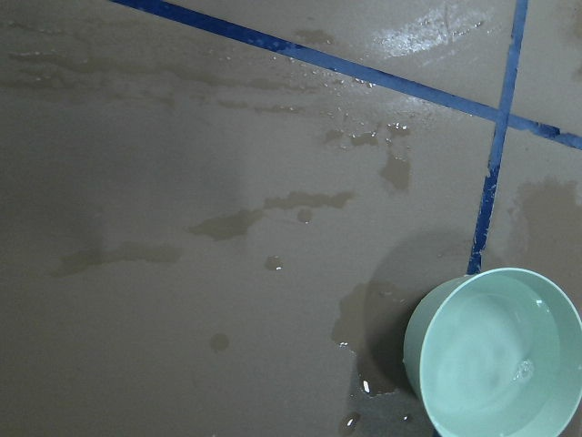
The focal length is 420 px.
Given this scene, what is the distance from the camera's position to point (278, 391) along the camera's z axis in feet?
0.903

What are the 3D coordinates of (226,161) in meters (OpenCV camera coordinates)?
(-0.041, -0.038, 0.272)

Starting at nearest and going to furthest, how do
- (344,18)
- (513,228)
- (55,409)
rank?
1. (55,409)
2. (344,18)
3. (513,228)

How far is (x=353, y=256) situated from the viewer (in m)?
0.288

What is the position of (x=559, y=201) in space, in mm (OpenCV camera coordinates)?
(206, -15, 324)

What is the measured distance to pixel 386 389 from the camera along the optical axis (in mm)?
291

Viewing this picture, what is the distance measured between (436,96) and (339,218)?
0.114 metres

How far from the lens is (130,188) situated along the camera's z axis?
259mm

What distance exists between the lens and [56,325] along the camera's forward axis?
0.816 ft

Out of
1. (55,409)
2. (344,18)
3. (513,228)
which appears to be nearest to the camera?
(55,409)

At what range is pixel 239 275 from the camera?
0.891 ft

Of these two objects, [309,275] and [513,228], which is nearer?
[309,275]

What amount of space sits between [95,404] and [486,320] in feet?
0.856

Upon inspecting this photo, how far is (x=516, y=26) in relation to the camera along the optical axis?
1.047ft

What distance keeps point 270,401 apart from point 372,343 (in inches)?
3.06

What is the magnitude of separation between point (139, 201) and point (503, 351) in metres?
0.267

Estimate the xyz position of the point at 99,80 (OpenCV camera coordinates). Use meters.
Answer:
(-0.116, -0.085, 0.256)

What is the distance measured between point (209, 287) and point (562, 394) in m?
0.244

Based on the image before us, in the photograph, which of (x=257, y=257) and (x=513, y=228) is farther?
(x=513, y=228)

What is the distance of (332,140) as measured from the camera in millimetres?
287

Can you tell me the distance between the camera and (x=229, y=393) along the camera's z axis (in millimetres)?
269

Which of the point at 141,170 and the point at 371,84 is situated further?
the point at 371,84

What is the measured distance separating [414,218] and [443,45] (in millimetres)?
127
